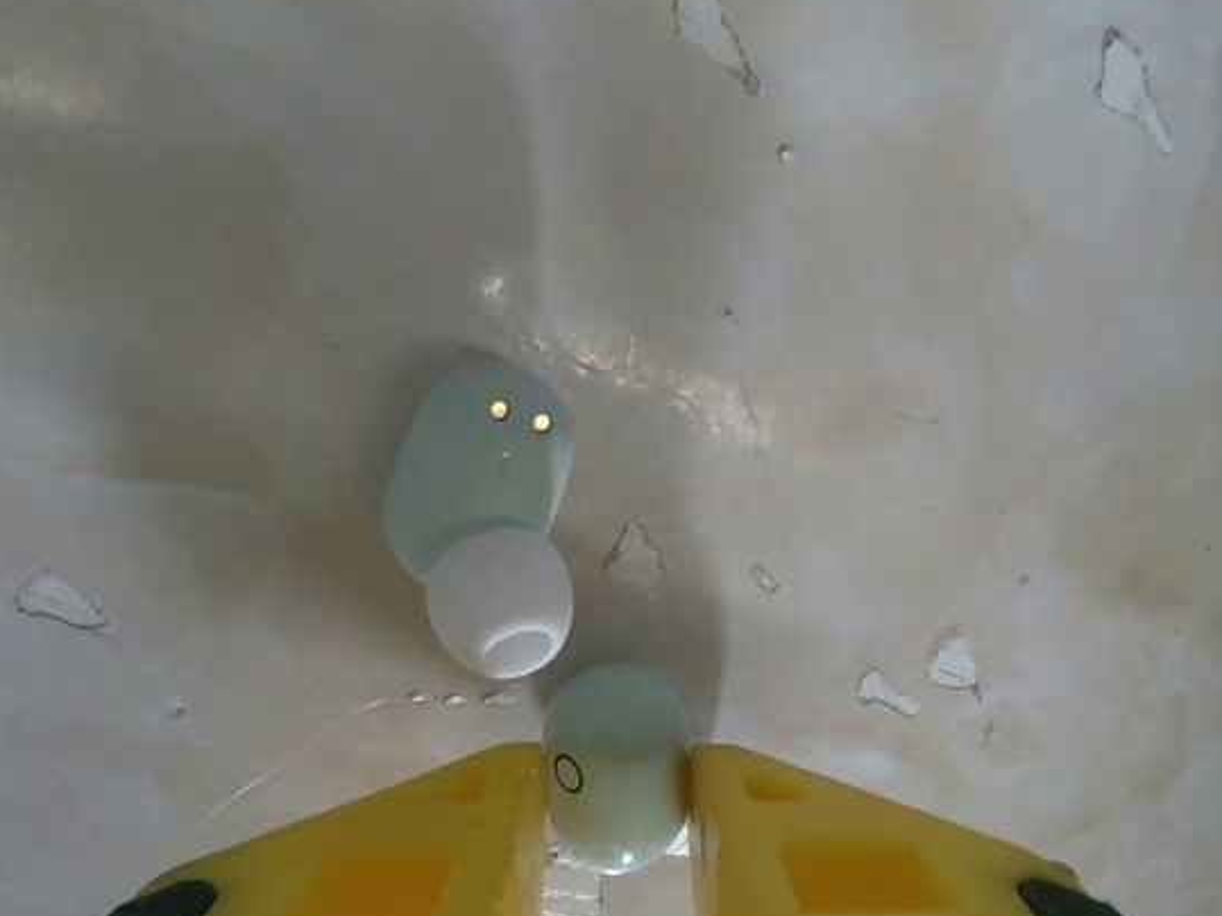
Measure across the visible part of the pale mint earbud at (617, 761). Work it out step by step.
Actual size ≈ 2.1 cm
Opposite edges: (617, 663), (617, 871)
Size in the image = 871 − 663 = 208 px
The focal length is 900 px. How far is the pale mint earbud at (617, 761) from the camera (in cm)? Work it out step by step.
Distance = focal length × actual size ÷ size in the image = 900 × 2.1 ÷ 208 = 9.1 cm
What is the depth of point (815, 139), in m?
0.09
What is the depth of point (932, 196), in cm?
9.7
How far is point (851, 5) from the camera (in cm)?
8.9
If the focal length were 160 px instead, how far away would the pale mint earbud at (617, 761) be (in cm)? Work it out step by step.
Distance = focal length × actual size ÷ size in the image = 160 × 2.1 ÷ 208 = 1.6 cm
